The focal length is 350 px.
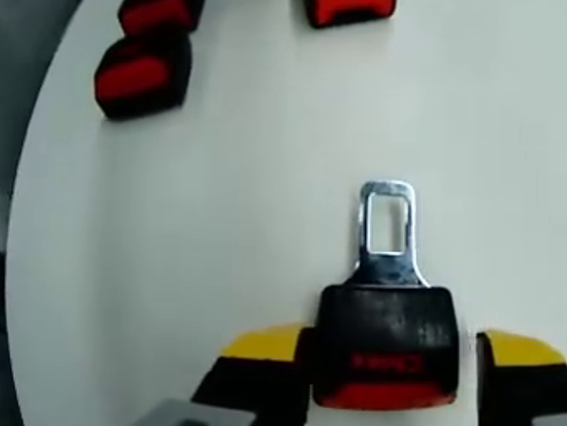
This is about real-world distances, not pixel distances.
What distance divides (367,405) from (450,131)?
126 millimetres

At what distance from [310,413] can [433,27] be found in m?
0.21

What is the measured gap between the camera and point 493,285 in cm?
12.8

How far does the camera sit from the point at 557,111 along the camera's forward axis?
142mm

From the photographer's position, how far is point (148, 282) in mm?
152

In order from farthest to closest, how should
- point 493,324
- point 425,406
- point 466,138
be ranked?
point 466,138 → point 493,324 → point 425,406

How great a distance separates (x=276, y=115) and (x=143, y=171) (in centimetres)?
7.3

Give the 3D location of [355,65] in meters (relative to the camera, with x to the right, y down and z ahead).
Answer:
(0.035, -0.076, 0.167)

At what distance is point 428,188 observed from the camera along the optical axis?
0.14 metres

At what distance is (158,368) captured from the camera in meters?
0.14

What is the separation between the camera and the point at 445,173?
0.14 metres

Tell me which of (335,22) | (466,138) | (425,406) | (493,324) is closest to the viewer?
(425,406)

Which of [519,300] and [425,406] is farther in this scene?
[519,300]

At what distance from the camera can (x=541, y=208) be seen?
13.2 centimetres

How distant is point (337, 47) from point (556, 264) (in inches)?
6.23

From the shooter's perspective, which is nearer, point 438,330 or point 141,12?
point 438,330

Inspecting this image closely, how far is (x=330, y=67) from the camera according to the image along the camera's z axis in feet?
0.56

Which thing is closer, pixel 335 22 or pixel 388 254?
pixel 388 254

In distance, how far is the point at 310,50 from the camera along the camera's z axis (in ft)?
0.57

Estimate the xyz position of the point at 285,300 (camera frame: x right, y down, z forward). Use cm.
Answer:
(0.0, 3.6, 14.1)

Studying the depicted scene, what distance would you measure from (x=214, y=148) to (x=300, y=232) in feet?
0.19

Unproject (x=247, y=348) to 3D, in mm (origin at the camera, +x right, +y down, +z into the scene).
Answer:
(-12, 39, 97)

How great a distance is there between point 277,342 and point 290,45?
150 mm
